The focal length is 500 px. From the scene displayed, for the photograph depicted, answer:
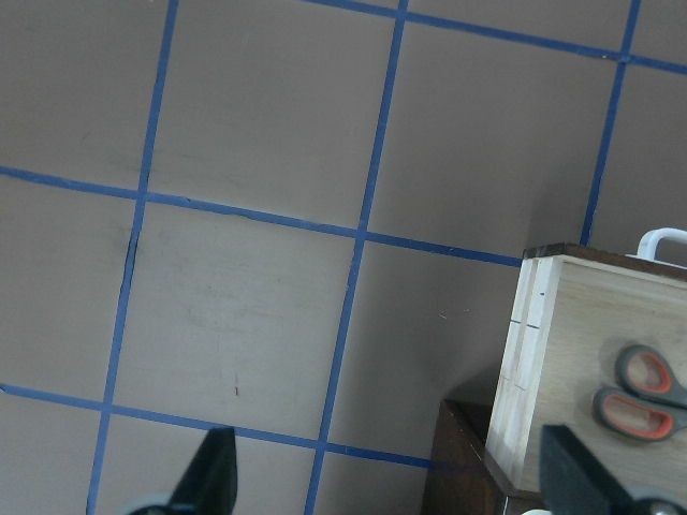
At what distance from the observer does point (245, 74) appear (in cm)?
53.5

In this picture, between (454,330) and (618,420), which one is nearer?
(618,420)

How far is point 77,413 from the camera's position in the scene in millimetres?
551

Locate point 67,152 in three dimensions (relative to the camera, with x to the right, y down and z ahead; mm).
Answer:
(-305, -113, 538)

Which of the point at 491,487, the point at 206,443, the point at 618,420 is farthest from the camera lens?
the point at 618,420

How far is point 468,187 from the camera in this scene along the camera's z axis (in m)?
0.54

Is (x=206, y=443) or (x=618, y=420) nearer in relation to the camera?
(x=206, y=443)

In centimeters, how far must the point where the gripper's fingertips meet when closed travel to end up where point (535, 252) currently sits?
30.3

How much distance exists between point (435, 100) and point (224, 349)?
35.7 cm

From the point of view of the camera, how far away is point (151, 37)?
53.3 cm

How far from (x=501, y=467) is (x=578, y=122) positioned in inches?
14.49

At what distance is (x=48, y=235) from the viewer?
54.2 cm

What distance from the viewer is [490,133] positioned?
539 mm

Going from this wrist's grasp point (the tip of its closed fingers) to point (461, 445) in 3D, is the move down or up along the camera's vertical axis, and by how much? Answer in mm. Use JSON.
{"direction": "down", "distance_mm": 116}

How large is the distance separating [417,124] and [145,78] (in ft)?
0.97

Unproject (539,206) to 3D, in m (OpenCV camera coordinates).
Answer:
(0.209, -0.055, 0.543)

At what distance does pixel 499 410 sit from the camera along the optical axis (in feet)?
1.39

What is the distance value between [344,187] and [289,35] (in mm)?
172

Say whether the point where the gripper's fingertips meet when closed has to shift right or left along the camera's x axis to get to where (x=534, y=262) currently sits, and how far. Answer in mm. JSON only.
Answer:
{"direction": "right", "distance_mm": 146}

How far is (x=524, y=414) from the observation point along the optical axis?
37.8 centimetres

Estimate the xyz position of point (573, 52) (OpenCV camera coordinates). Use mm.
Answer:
(244, -221, 535)

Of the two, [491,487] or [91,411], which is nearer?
[491,487]

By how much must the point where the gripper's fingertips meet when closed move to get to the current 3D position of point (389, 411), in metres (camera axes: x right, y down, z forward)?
(0.034, 0.114, 0.393)

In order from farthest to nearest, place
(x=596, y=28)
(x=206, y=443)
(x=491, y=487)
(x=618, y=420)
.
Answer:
(x=596, y=28) → (x=618, y=420) → (x=491, y=487) → (x=206, y=443)

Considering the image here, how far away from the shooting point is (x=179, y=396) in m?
0.55

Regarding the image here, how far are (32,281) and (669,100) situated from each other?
0.72 meters

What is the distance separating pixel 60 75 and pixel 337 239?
0.35 metres
